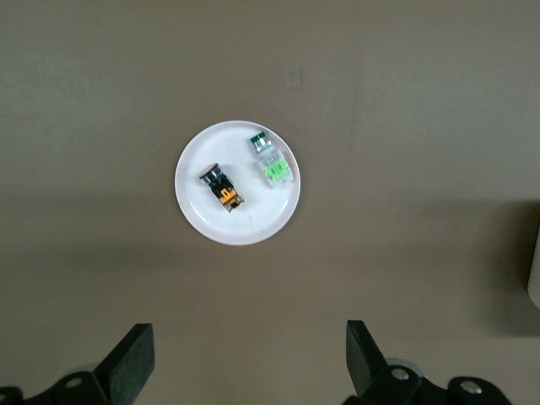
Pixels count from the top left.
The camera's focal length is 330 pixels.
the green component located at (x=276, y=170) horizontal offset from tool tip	0.015m to the right
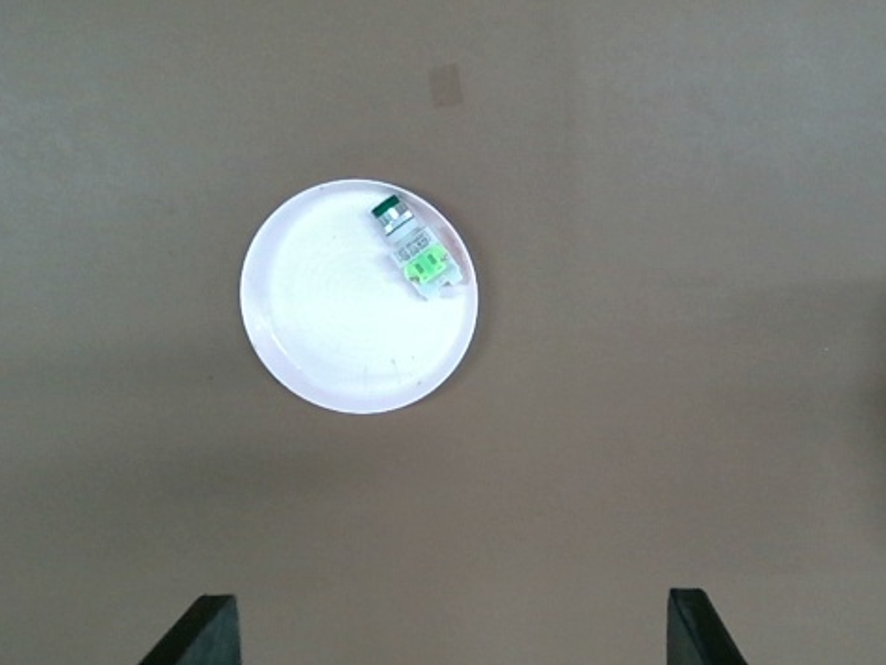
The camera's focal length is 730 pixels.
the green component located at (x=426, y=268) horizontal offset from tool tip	0.050m to the left
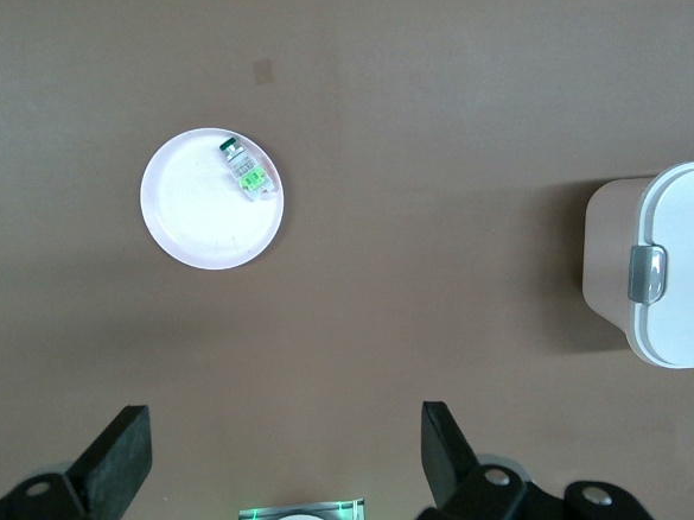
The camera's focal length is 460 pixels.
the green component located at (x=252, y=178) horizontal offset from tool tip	0.075m to the left
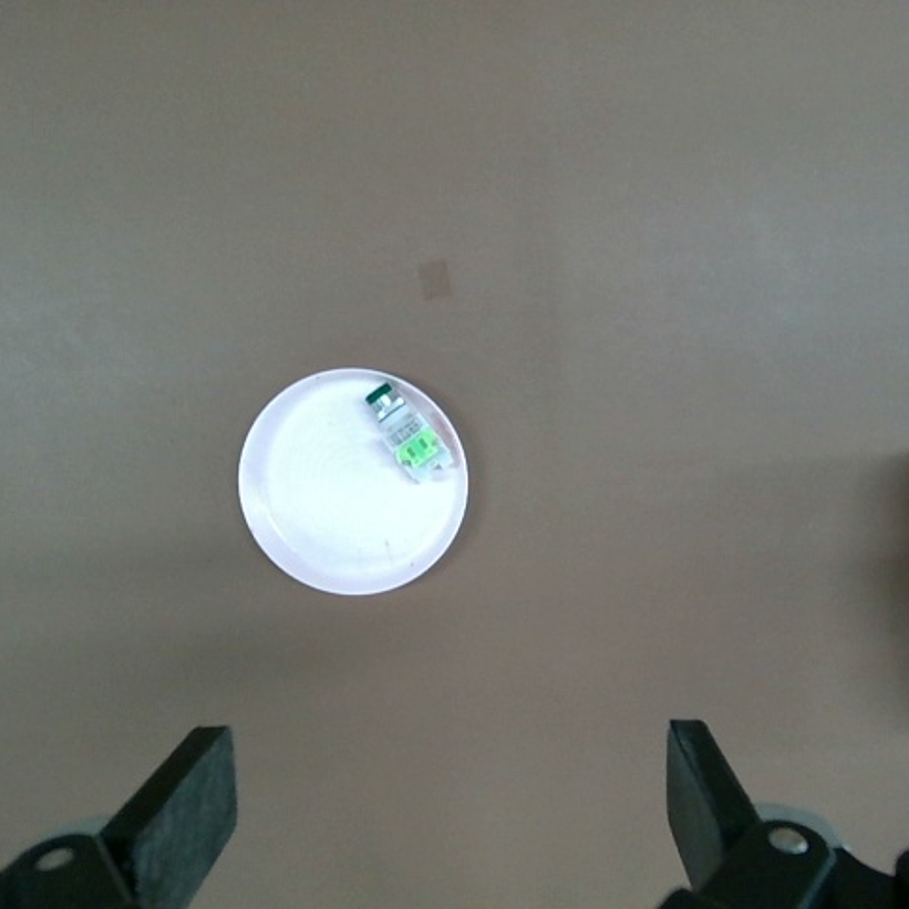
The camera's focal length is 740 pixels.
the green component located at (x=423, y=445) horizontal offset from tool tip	0.053m to the left
